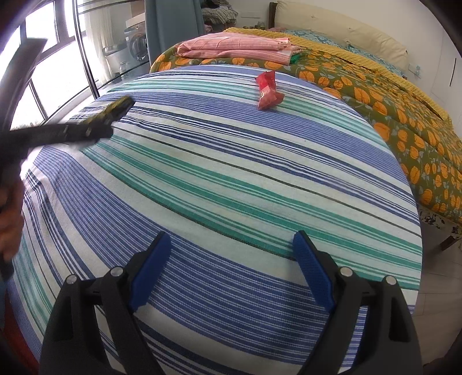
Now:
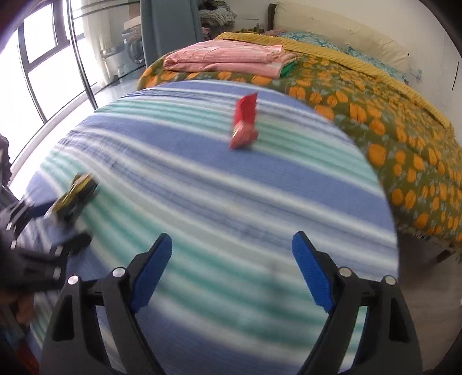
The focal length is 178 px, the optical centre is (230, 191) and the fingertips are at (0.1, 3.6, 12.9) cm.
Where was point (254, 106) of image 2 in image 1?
[274, 80]
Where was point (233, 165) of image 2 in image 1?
[264, 120]
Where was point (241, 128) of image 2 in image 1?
[267, 92]
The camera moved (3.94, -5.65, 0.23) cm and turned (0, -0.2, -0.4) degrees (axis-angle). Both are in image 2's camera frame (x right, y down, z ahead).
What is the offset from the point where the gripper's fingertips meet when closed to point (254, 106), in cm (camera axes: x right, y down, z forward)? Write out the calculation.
Match in image 1: (274, 80)
Lens distortion: too large to triangulate
Depth by eye ≈ 25.0 cm
Right of the camera ≈ 3.7 cm
Down from the camera ≈ -13.0 cm
Offset = (right, down, depth) - fingertips = (3.7, -13.0, 25.0) - (0.1, 3.6, 12.9) = (3.6, -16.6, 12.1) cm
Between the fingers? no
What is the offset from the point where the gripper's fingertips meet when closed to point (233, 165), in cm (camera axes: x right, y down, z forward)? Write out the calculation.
Match in image 1: (264, 120)
Lens distortion: too large to triangulate
Depth by eye ≈ 20.2 cm
Right of the camera = (x - centre x) * depth / focal length = (233 - 230) * 20.2 / 178 = 0.3 cm
Down from the camera = (y - centre y) * depth / focal length = (165 - 191) * 20.2 / 178 = -3.0 cm
Offset = (right, down, depth) - fingertips = (0.3, -3.0, 20.2) - (0.1, 3.6, 12.9) = (0.2, -6.6, 7.3) cm
Between the fingers? no
